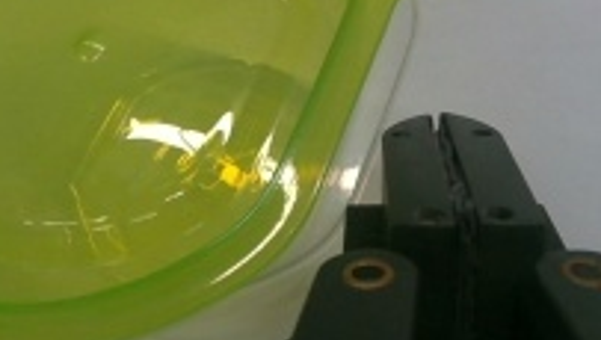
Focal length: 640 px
Judging by eye, the green lid near (72, 84) is 7 in from the camera.
The real-world distance between the spot at pixel (534, 220) and the green lid near (72, 84) is approximately 6 in.
Between the spot at pixel (42, 39) and the spot at pixel (1, 276), the greater distance from the camera belongs to the spot at pixel (42, 39).
Out of the spot at pixel (105, 66) and the spot at pixel (534, 220), the one further from the camera is the spot at pixel (105, 66).
The camera is separated from the spot at pixel (51, 243) by 6 in.
Relative to the camera, the spot at pixel (72, 134) sits at a depth of 7 in.
The distance from the spot at pixel (81, 243) to the spot at pixel (105, 66) is 2 in.
